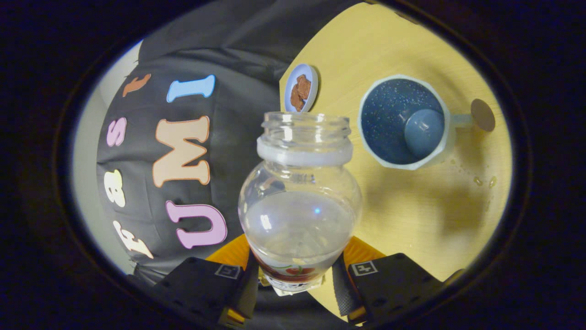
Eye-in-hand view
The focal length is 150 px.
nearer item, the point at (250, 86) vs the point at (383, 221): point at (383, 221)
depth to the point at (178, 191) (millimetres): 524
the point at (248, 148) depth (from camera) (millimetres): 657
camera-to-point at (290, 254) distance (millimetres): 66
the point at (340, 279) depth from viewpoint (millimetres): 62
